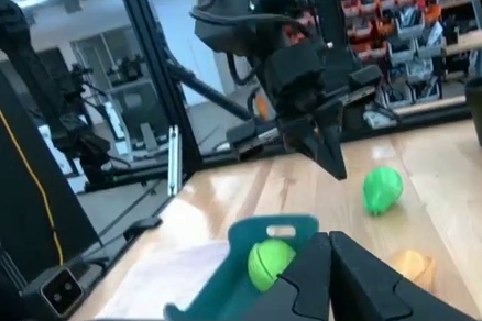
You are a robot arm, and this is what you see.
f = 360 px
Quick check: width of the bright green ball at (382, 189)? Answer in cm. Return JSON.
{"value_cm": 5.0}
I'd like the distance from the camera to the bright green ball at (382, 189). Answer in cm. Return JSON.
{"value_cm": 43.6}
